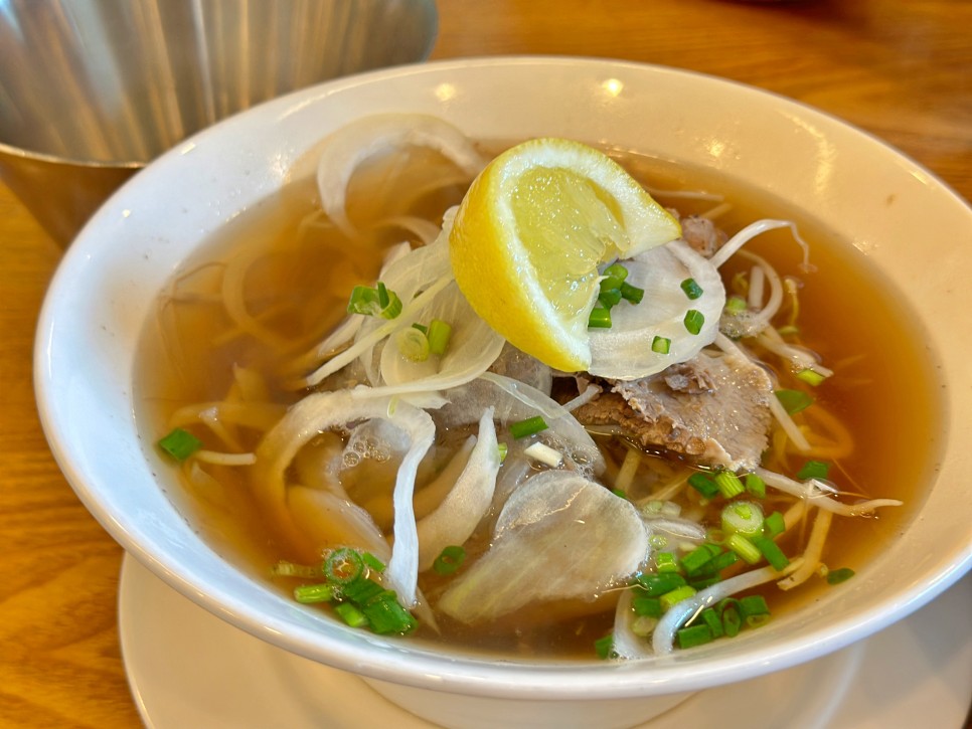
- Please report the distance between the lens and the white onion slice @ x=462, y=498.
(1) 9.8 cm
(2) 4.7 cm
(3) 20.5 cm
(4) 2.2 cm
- 3
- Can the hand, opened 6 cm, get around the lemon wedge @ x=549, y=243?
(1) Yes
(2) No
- 1
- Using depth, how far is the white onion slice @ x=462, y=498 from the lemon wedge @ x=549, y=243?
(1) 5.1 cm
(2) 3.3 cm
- 1
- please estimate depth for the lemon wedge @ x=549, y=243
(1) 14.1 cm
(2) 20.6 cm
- 2
